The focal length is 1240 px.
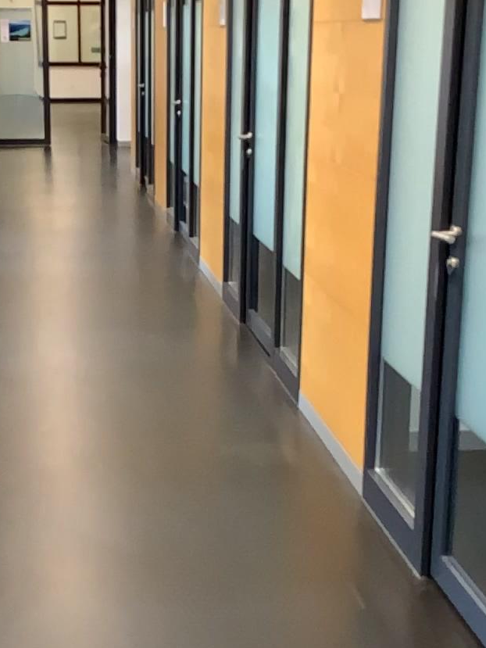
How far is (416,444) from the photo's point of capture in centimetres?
359

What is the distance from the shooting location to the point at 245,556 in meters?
3.78

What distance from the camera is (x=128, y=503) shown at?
4.16 meters

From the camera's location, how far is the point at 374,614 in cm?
342

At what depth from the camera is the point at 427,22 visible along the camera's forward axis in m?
3.39

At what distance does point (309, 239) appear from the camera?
4779 mm

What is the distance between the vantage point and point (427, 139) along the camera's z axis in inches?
134

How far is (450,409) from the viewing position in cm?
354
